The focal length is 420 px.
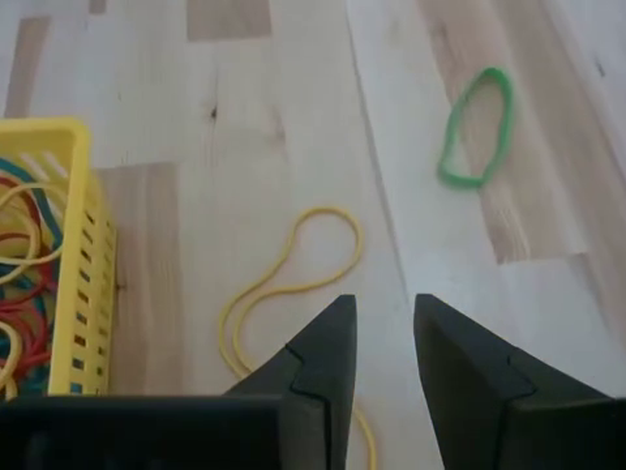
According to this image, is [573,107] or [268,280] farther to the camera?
[573,107]

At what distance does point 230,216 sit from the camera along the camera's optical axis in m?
0.194

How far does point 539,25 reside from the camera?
240 millimetres

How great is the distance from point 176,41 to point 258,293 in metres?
0.149

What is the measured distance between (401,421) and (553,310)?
0.082 m

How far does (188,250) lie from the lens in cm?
18.8

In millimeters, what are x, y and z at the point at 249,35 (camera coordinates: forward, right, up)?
(236, -34, 109)

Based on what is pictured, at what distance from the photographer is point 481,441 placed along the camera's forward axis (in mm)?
65

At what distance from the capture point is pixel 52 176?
0.162m

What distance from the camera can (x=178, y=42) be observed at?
0.234 metres

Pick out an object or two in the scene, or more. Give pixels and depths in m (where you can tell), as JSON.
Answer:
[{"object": "bin", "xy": [71, 235], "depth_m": 0.129}, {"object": "looped yellow band", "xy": [305, 282]}]

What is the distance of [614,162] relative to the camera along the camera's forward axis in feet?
0.668

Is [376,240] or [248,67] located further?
[248,67]

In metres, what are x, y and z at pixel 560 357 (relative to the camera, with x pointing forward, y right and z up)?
(0.168, 0.103, -0.051)

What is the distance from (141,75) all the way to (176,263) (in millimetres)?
107

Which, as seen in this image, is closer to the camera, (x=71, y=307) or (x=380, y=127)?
(x=71, y=307)

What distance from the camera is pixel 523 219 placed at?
0.630ft
